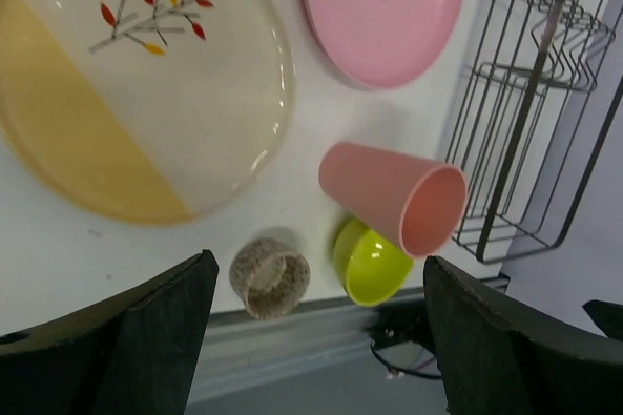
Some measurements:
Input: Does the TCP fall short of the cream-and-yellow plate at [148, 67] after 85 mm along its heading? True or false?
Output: true
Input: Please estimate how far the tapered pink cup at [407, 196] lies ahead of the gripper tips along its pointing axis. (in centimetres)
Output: about 13.5 cm
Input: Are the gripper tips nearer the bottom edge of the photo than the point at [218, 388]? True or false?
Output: false
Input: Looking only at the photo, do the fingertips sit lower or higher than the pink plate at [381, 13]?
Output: lower
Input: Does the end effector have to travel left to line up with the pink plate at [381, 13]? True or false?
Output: false
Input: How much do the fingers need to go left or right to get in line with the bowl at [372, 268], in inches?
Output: 1.9 in right
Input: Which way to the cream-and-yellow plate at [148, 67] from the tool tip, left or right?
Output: left
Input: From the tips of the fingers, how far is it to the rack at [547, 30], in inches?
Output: about 14.9 in
